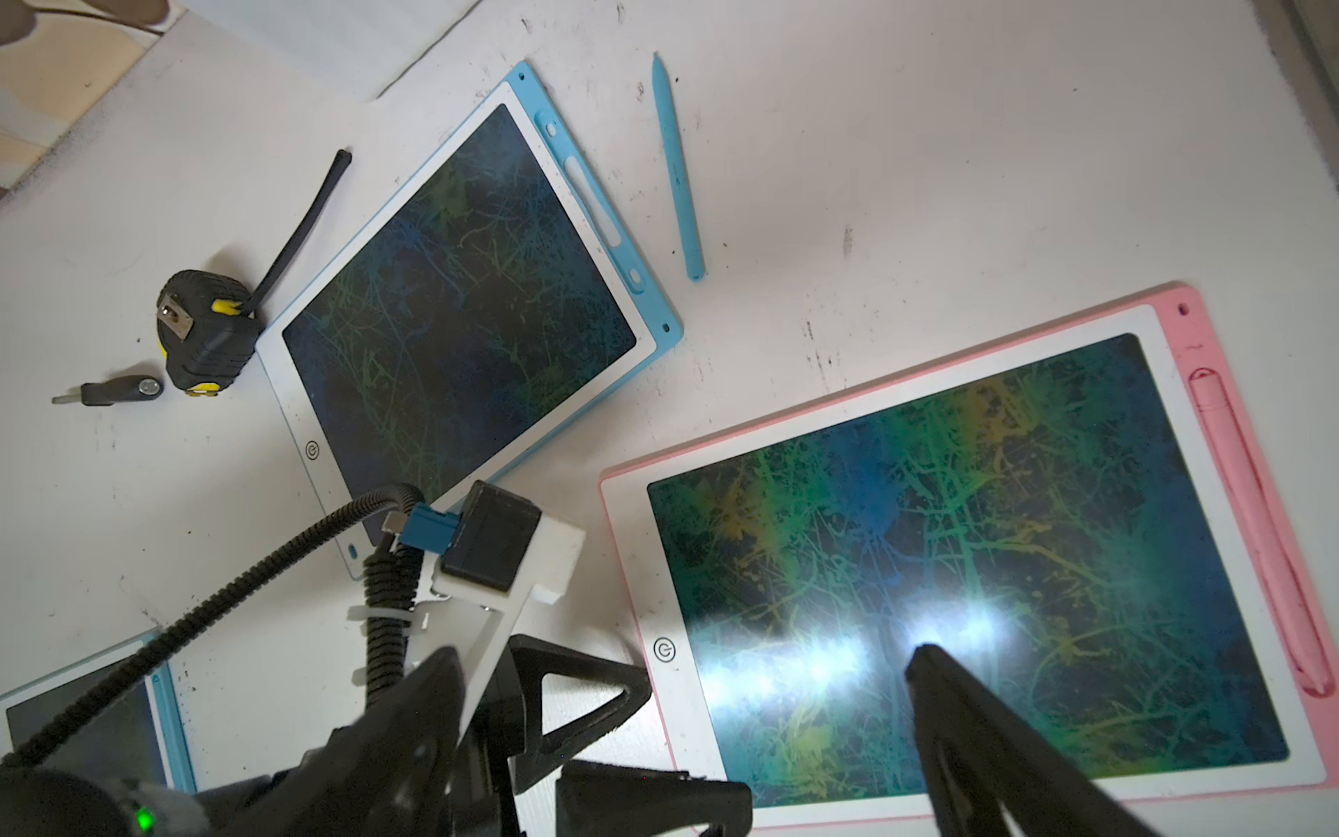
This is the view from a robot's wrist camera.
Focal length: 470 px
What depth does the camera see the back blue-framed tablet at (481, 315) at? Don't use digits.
eleven inches
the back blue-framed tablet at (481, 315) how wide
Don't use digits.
seven inches
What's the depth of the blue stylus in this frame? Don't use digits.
ten inches
